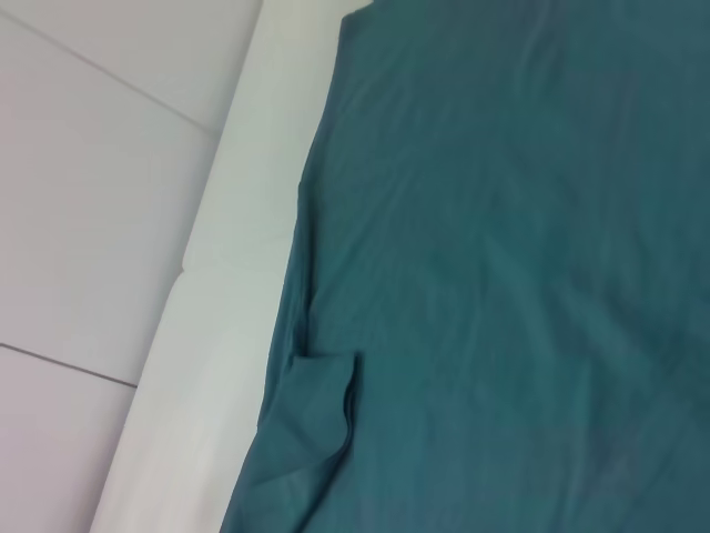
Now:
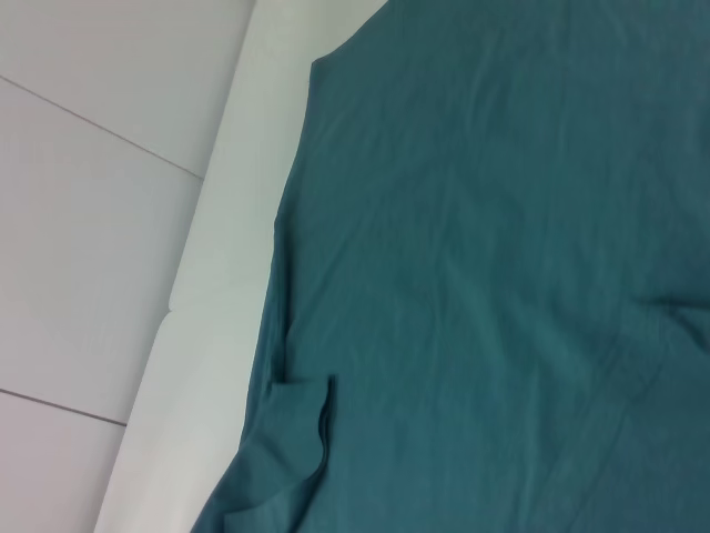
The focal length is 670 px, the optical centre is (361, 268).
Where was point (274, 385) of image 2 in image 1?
[296, 359]
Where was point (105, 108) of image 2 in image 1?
[122, 58]
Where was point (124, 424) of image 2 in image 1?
[134, 386]
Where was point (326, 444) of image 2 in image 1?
[351, 424]
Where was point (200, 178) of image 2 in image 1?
[215, 135]
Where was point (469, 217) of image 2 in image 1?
[515, 195]
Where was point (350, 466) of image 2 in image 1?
[376, 449]
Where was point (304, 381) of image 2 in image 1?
[328, 356]
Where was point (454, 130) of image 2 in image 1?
[499, 101]
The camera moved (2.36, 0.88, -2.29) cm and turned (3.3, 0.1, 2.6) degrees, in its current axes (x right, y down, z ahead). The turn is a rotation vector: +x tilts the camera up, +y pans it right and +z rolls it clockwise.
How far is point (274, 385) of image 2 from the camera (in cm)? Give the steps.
Match in image 1: (296, 359)
Lens distortion: small
With the camera's turn undone = (296, 359) rotated by (-3.3, -0.1, -2.6) degrees = (299, 402)
Parallax in x = 299 − 274 = 25 px
Pixels from centre = 299 − 361 = -62 px
Depth = (focal length × move right − pixels from centre × move ahead) ÷ parallax = (670 × 2.36 − (-62) × (-2.29)) ÷ 25 = (1581.2 − 141.98) ÷ 25 = 1439.22 ÷ 25 = 57.6 cm
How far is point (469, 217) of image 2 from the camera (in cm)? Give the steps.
Match in image 1: (515, 195)
Lens distortion: small
With the camera's turn undone = (515, 195) rotated by (-3.3, -0.1, -2.6) degrees = (510, 227)
Parallax in x = 510 − 469 = 41 px
Pixels from centre = 510 − 361 = 149 px
Depth = (focal length × move right − pixels from centre × move ahead) ÷ parallax = (670 × 2.36 − 149 × (-2.29)) ÷ 41 = (1581.2 − (-341.21)) ÷ 41 = 1922.41 ÷ 41 = 46.9 cm
